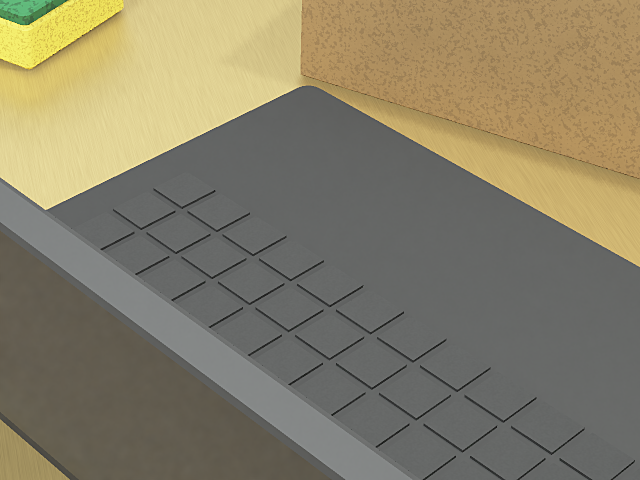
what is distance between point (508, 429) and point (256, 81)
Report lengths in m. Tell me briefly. Taking depth into account, point (508, 429) and point (256, 81) are 0.237m apart.
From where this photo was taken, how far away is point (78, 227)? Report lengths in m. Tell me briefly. Along the camera's viewing axis, point (78, 227) is 0.560m out.
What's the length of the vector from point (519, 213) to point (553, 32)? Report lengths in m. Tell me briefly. A string stretched from point (519, 213) to point (553, 32) would measure 0.075m.
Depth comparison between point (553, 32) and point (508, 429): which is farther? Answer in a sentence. Ranking point (553, 32) and point (508, 429) by depth, the farther comes out as point (553, 32).
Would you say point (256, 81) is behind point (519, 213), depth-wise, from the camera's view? Yes
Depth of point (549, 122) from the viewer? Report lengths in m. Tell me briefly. The depth of point (549, 122) is 0.623m.
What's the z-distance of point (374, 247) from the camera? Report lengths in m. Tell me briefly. The camera's distance to point (374, 247) comes out to 0.557m.
